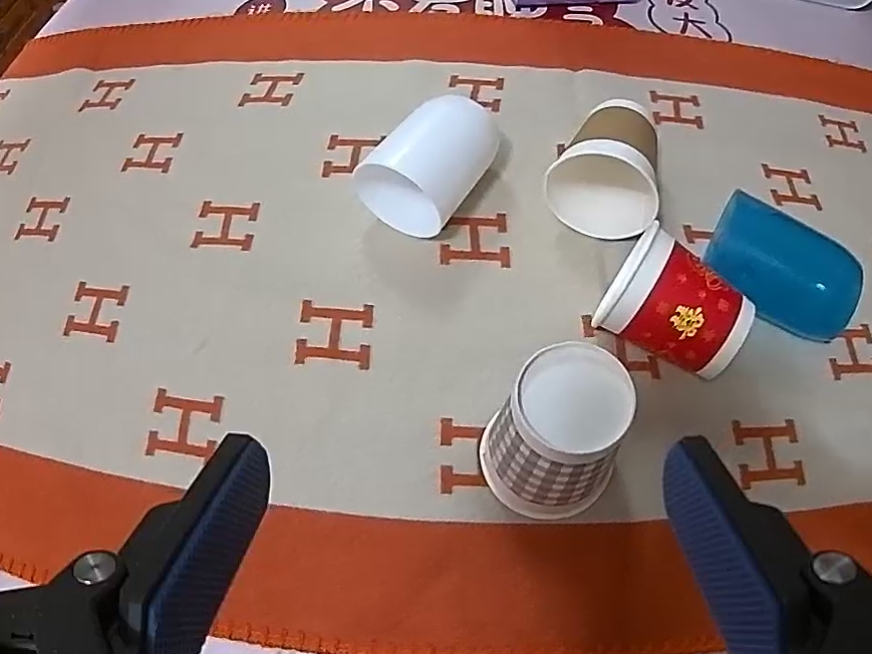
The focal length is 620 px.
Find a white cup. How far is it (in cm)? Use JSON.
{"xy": [429, 175], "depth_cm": 38.4}
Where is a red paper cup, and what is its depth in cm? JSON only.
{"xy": [677, 316], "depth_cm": 32.9}
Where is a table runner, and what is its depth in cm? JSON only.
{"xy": [103, 242], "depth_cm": 41.1}
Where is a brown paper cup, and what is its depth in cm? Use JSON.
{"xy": [606, 180], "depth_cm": 39.3}
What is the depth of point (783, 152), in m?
0.488
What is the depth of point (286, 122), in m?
0.485
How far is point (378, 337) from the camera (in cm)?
37.8
